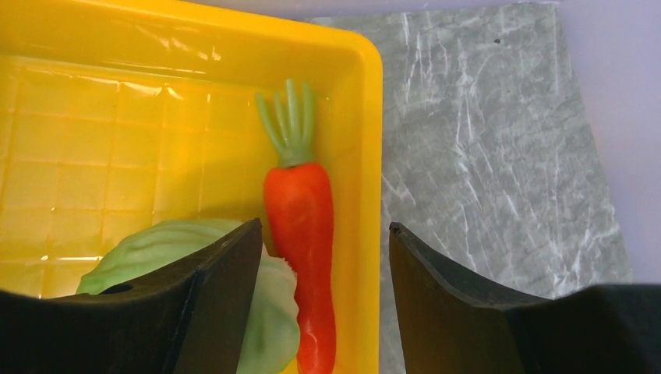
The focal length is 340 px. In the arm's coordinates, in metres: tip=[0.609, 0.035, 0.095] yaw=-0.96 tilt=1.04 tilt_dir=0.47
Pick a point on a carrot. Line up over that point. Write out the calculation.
Carrot: at (297, 182)
Spot straight below the gripper: (308, 230)
Gap right in the picture: about -0.007 m
Gap up in the picture: about 0.027 m
Picture right, in the arm's axes = (cos(yaw), sin(yaw)) = (cos(-0.96), sin(-0.96)) = (0.574, -0.819)
Picture up, in the arm's axes = (-sin(yaw), cos(yaw)) = (0.819, 0.574)
Move = gap right * picture right + gap up * picture up = -0.007 * (0.574, -0.819) + 0.027 * (0.819, 0.574) = (0.018, 0.021) m
Goal = tip + move = (0.609, 0.035) + (0.018, 0.021) = (0.627, 0.056) m
Distance to move = sqrt(0.018^2 + 0.021^2) = 0.028 m
Lined up before the move (within 0.02 m)? 0.028 >= 0.02, so no
